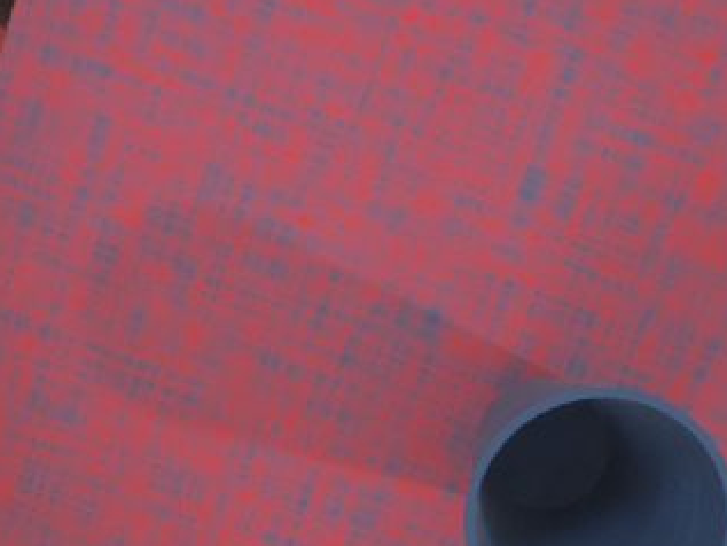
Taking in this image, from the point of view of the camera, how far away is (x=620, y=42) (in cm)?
29.5

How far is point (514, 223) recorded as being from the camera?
0.979 ft

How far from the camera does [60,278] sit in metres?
0.307

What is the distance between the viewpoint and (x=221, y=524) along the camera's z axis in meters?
0.307

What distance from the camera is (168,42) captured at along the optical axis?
302mm

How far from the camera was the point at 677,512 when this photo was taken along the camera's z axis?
240mm

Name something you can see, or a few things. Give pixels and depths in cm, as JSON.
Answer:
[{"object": "cup", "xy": [595, 510], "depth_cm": 28.3}]

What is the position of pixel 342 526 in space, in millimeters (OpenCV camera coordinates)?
(-8, 101, 305)

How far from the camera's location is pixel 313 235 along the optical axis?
0.302 metres

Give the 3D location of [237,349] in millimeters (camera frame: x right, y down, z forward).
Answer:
(-49, 30, 304)

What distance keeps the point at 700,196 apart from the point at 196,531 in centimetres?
23.4

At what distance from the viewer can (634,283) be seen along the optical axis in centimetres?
29.7

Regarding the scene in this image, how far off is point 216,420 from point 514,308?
12.4cm
